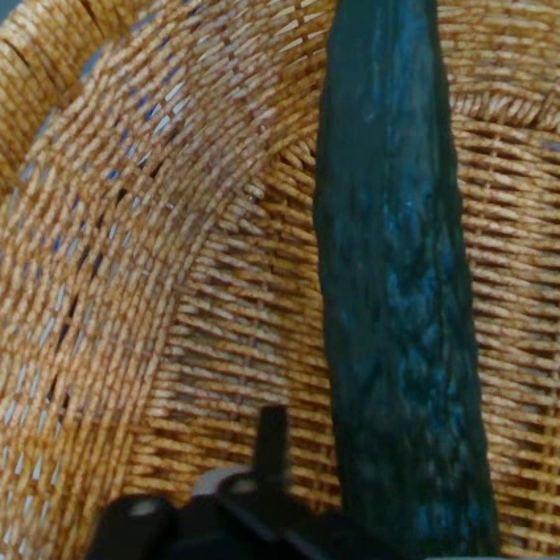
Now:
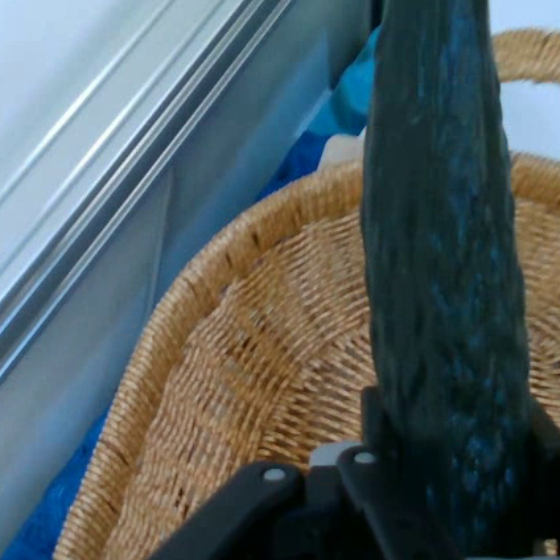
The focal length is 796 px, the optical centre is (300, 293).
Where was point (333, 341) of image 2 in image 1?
[283, 154]
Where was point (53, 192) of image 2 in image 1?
out of view
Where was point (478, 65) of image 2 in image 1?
moved
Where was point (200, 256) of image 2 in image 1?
[31, 0]
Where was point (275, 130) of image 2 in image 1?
out of view
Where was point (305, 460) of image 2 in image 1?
[247, 340]
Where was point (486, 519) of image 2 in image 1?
moved
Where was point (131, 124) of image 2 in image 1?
out of view
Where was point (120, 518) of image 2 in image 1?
out of view
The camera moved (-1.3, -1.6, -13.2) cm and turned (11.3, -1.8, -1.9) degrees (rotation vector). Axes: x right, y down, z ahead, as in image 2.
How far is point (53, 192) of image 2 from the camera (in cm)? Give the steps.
Match in image 1: out of view, so can't triangulate
Estimated depth ≈ 47.5 cm
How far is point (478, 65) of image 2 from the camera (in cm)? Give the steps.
Match in image 1: it moved, so can't triangulate
Estimated depth ≈ 14.2 cm
